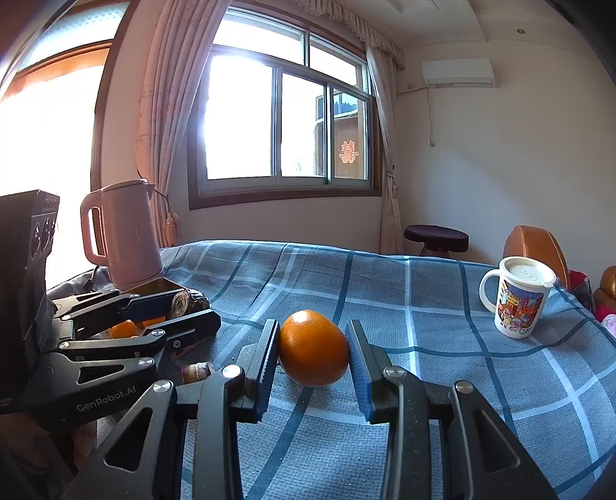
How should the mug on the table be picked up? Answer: Grip it by its handle and keep it upright in case there is something inside.
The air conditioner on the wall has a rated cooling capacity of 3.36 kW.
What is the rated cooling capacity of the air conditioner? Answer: 3.36 kW
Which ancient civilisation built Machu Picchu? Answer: The Inca built Machu Picchu in the 15th century.
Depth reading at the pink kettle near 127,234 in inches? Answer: roughly 15.0 inches
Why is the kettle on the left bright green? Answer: It isn't green; the kettle is pink.
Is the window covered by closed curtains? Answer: No, they're drawn aside.
